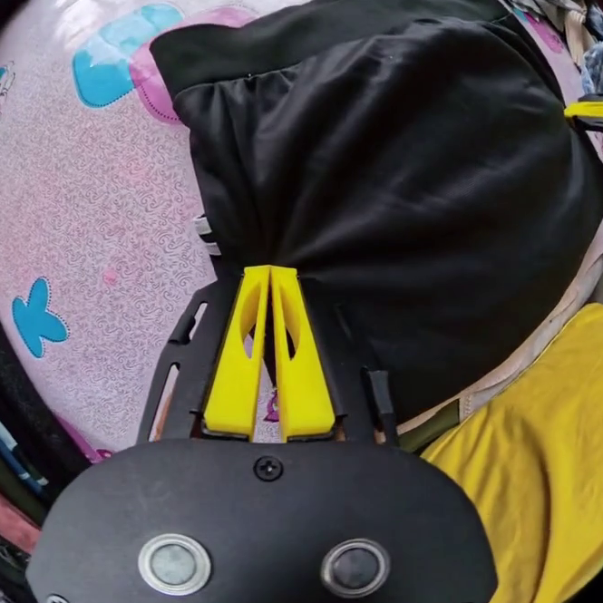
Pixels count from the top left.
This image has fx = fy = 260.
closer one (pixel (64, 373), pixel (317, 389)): Pixel (317, 389).
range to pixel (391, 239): 7.0 inches.
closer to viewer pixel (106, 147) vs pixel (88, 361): Pixel (106, 147).
